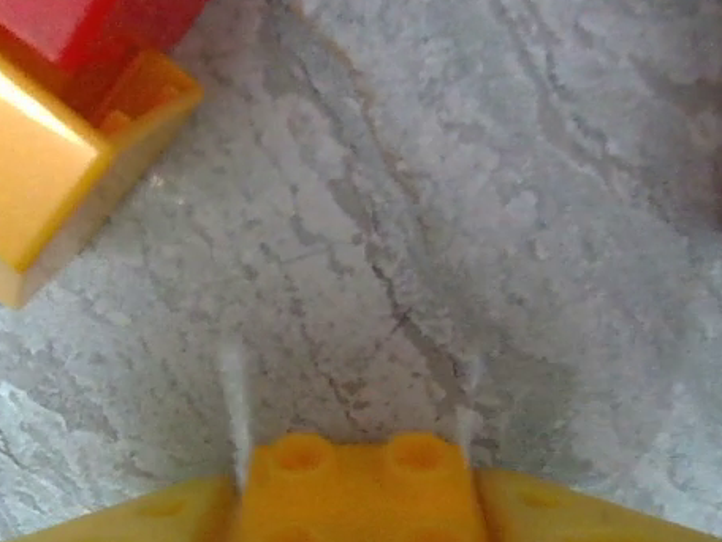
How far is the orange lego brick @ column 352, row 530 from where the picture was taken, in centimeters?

I'd say 7.4 centimeters.

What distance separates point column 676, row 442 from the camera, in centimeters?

About 9.3 centimeters from the camera.

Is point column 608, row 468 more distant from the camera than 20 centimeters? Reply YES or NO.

NO

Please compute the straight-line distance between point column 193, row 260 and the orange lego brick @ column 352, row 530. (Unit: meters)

~0.039 meters

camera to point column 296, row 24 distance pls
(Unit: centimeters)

Somewhere near 6.9 centimeters.

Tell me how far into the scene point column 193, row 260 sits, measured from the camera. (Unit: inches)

3.1 inches.

